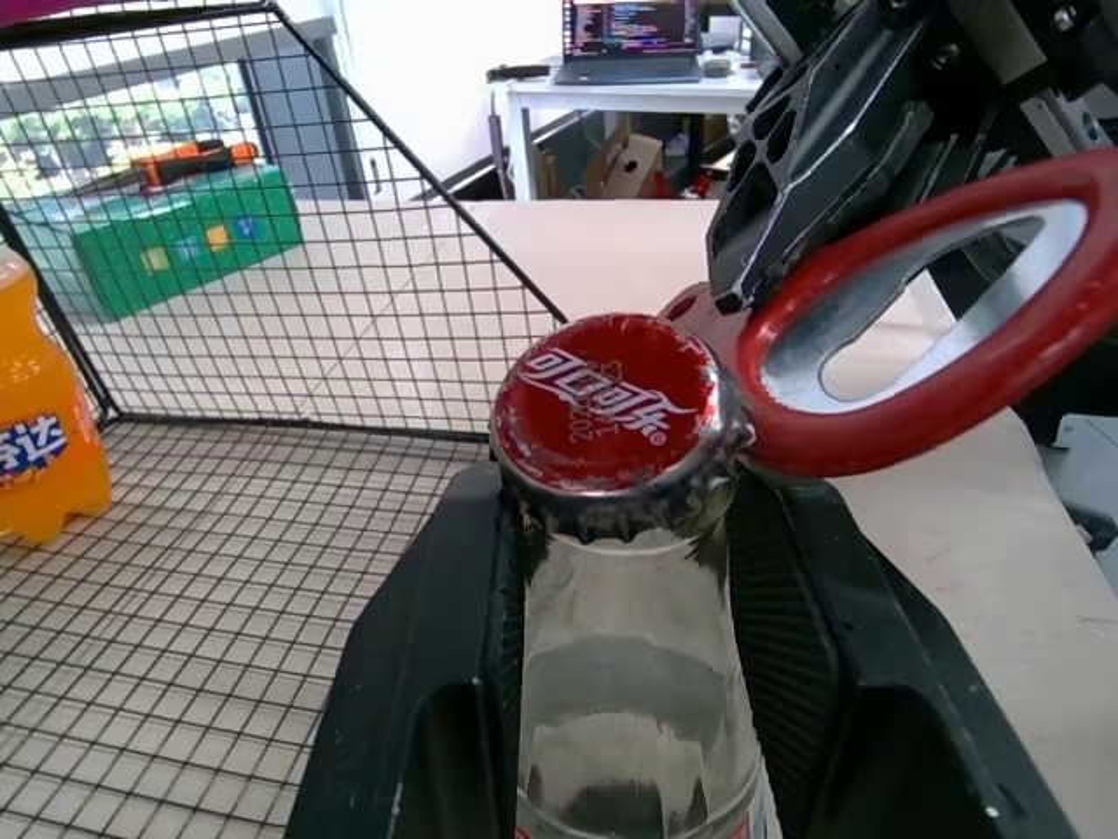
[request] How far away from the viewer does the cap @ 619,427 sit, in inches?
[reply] Depth: 2.8 inches.
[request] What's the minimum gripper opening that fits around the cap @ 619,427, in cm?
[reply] I'd say 2.6 centimeters.
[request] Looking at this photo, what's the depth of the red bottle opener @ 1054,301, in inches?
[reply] Maybe 2.2 inches.
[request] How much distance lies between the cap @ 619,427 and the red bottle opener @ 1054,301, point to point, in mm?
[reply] Approximately 40 millimeters.
